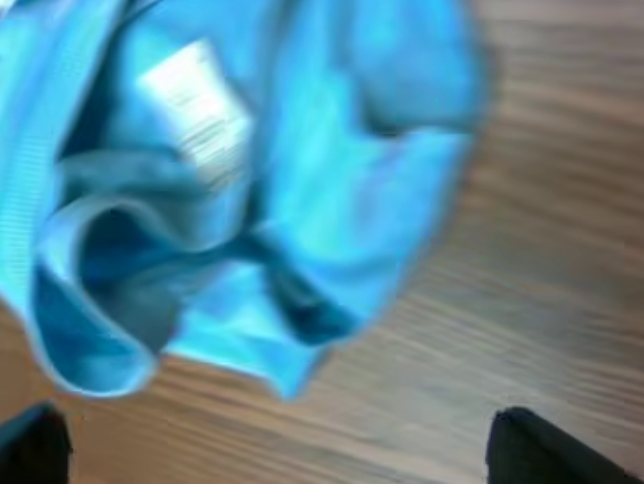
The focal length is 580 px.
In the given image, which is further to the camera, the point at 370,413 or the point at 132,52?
the point at 370,413

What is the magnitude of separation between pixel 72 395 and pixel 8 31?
0.785 feet

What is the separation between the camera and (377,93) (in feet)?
0.619

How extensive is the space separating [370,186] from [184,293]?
0.071 metres

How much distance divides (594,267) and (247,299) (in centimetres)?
12.2

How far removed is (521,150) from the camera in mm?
206

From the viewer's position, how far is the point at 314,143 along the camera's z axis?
0.186 metres

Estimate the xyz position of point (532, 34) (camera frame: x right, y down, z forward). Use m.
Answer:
(0.069, -0.068, 0.193)

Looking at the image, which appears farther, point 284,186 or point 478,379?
point 478,379

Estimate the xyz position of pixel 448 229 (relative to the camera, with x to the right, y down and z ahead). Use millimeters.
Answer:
(48, -5, 224)

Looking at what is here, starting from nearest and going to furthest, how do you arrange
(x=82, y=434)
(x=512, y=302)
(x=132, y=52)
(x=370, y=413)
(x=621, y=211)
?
(x=132, y=52)
(x=621, y=211)
(x=512, y=302)
(x=370, y=413)
(x=82, y=434)

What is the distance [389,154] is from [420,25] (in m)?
0.045

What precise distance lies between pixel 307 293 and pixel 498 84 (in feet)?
0.326

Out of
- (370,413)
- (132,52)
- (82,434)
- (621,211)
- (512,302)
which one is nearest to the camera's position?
(132,52)

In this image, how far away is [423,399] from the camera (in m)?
0.252

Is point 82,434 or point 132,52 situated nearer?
point 132,52

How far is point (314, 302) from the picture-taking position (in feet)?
0.720

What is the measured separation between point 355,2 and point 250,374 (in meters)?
0.180

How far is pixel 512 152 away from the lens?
20.7 centimetres

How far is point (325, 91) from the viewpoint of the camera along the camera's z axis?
0.181 m

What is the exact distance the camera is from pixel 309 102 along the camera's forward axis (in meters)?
0.183

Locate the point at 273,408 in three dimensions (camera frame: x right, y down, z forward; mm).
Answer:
(-24, 82, 286)

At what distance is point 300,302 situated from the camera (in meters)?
0.218
